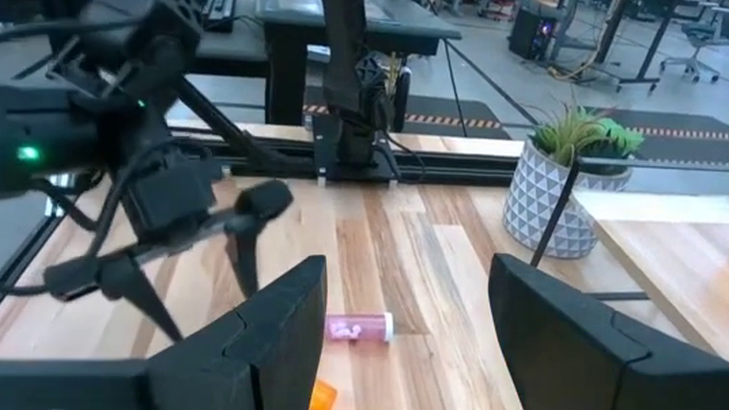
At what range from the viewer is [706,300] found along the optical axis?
0.313m

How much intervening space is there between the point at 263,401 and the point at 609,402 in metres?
0.050

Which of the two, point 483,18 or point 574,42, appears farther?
point 483,18

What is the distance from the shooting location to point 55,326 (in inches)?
15.95

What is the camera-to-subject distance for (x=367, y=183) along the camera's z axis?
0.679 meters

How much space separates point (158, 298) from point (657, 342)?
0.338 metres

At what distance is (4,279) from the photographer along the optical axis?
44.4cm

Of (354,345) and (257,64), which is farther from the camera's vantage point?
(257,64)

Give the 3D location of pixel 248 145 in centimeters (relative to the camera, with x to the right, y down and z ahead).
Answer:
(-16.7, -8.7, 64.0)

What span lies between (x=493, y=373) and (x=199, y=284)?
309 mm

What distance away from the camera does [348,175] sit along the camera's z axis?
2.160 feet

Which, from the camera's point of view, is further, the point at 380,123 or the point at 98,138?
the point at 380,123

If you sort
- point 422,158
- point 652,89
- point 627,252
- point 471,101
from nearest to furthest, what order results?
point 627,252, point 422,158, point 471,101, point 652,89

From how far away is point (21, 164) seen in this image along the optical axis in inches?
10.55

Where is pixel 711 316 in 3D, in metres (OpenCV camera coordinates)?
(0.238, 0.077, 0.298)

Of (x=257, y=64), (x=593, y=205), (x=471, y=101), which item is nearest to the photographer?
(x=593, y=205)

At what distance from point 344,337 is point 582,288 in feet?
1.002

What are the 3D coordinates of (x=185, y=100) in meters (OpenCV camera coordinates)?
(-0.239, -0.140, 0.591)

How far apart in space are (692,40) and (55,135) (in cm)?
630.2

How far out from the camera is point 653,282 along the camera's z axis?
323 mm

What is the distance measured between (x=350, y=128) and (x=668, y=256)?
42.3 centimetres

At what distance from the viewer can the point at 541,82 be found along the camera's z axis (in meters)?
4.170

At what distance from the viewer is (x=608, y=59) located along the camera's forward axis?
4.716m
